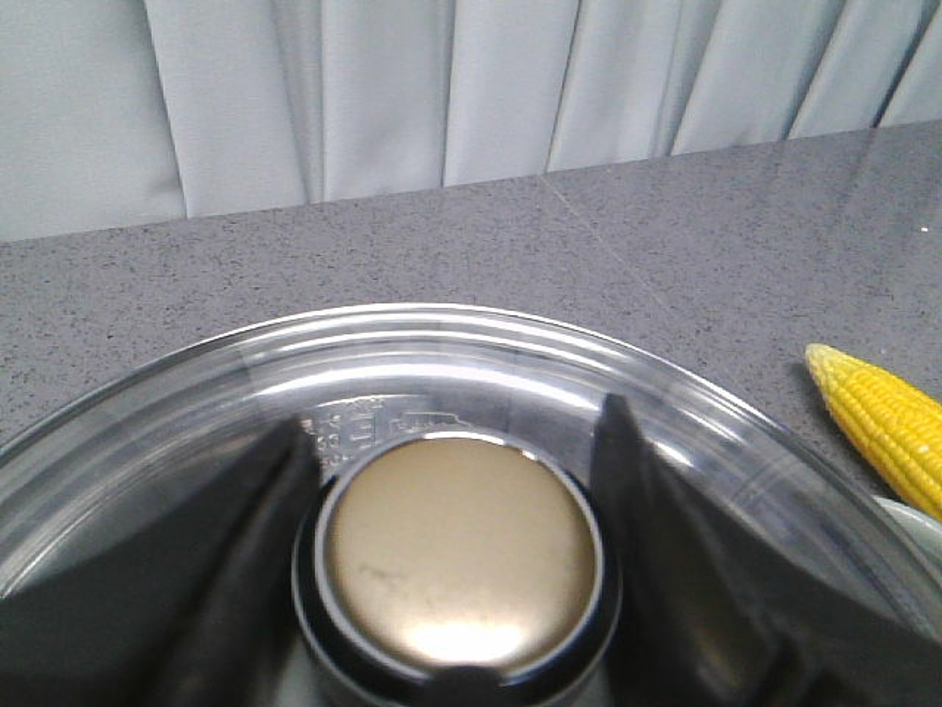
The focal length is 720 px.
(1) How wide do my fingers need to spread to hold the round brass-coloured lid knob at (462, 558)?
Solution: approx. 37 millimeters
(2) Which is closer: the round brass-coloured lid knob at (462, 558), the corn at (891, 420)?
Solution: the round brass-coloured lid knob
